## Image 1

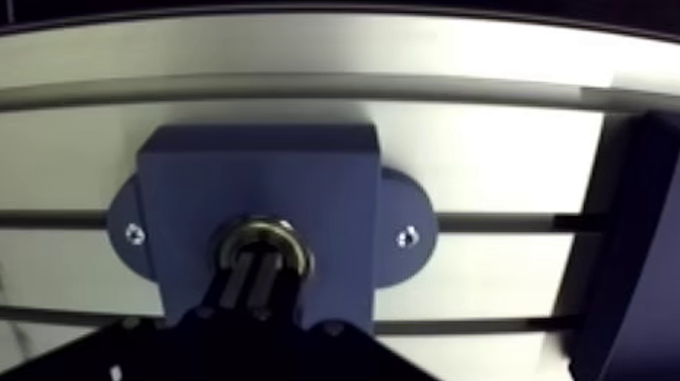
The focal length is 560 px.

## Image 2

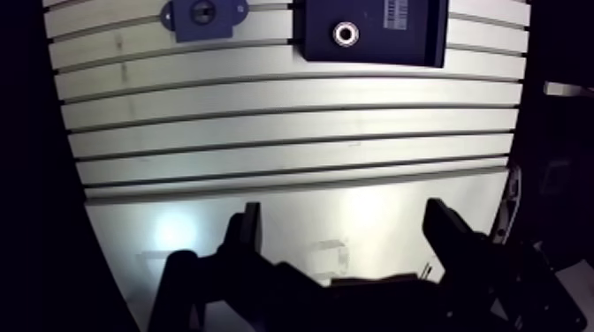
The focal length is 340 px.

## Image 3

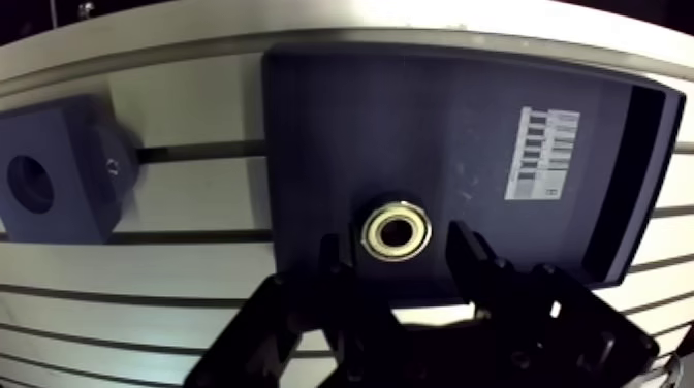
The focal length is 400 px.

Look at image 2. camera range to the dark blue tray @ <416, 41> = 17.6 inches
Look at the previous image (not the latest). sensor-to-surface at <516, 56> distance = 18.7 inches
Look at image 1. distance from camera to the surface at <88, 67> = 6.9 inches
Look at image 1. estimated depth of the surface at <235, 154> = 6.5 inches
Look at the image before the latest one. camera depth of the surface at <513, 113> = 20.6 inches
